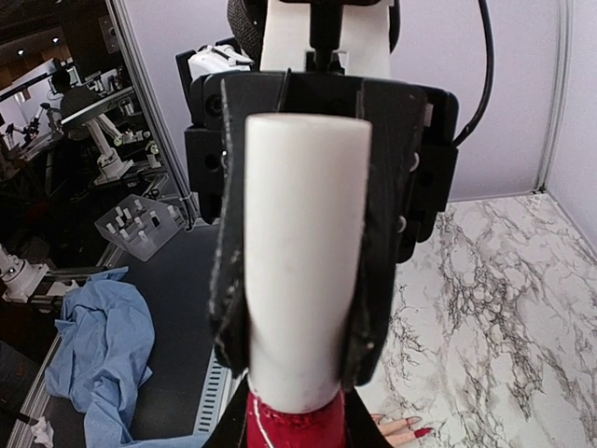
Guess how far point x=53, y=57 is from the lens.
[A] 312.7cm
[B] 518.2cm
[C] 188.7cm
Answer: A
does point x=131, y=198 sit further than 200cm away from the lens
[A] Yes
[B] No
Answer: B
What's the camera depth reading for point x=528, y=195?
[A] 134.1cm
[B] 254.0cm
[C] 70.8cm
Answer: C
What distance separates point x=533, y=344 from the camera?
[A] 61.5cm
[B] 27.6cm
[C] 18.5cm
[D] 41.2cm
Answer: D
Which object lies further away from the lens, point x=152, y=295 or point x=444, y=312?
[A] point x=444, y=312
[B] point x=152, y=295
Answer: B
